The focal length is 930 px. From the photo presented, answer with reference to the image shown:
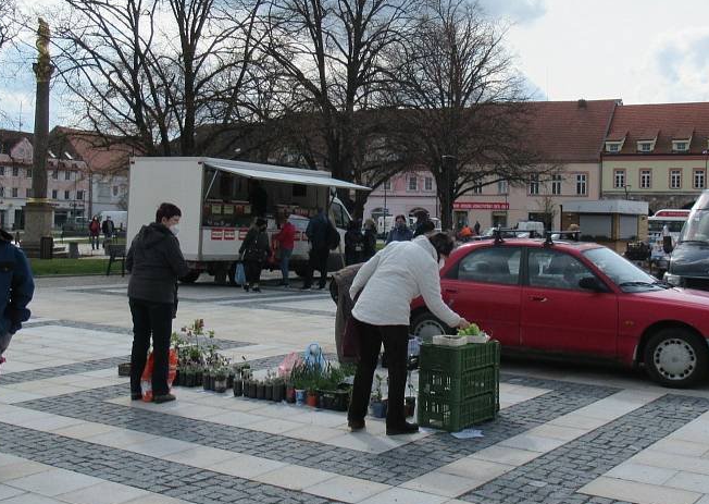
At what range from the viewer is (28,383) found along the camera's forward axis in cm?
921

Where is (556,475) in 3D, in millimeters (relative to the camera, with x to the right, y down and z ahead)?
(1364, 1508, 6303)

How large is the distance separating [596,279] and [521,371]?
140 cm

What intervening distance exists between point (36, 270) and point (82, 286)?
4.50 meters

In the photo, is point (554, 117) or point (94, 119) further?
point (554, 117)

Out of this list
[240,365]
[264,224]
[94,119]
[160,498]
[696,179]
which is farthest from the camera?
[696,179]

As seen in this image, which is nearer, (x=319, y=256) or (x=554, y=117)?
(x=319, y=256)

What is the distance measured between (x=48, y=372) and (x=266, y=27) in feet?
77.8

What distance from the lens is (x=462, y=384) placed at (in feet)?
24.0

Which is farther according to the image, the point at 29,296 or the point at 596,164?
the point at 596,164

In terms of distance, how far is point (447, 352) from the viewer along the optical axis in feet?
23.7

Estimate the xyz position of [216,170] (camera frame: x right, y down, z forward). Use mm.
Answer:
(-3221, -1909, 21662)

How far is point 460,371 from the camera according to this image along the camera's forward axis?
7.24m

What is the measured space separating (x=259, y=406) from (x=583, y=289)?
392 centimetres

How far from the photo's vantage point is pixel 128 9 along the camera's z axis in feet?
101

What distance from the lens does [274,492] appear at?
18.9ft

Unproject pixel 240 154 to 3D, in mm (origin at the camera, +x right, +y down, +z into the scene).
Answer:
(-3974, -3422, 32371)

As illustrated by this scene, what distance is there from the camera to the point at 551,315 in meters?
10.3

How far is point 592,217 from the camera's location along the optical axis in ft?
134

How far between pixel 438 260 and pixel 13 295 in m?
3.20

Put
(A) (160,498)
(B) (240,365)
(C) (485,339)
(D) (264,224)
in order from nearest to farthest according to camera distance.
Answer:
1. (A) (160,498)
2. (C) (485,339)
3. (B) (240,365)
4. (D) (264,224)

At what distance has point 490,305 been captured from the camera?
418 inches

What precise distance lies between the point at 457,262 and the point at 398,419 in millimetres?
4120
